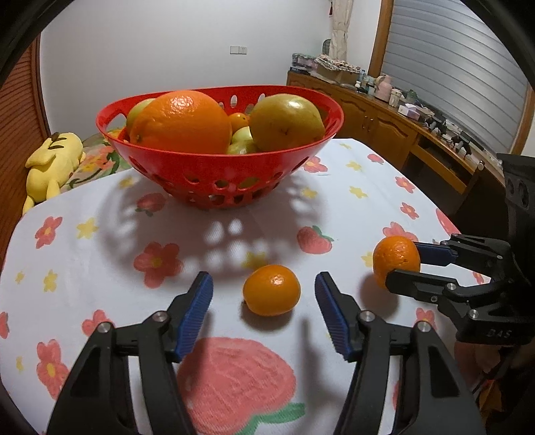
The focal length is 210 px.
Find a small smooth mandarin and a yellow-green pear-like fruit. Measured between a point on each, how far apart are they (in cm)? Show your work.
Small smooth mandarin: at (272, 290), depth ≈ 12.1 cm
Yellow-green pear-like fruit: at (288, 122), depth ≈ 13.9 cm
Gap across the image ≈ 11.6 cm
Depth gap = 13.9 − 12.1 = 1.8 cm
Distance = √(gap across the image² + depth gap²) = √(11.6² + 1.8²) = 11.7 cm
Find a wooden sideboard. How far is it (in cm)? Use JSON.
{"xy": [385, 117], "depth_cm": 111.4}
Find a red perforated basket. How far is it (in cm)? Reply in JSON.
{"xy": [201, 174], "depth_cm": 12.1}
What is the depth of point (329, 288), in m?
0.098
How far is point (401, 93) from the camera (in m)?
1.145
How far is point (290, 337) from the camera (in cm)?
12.7
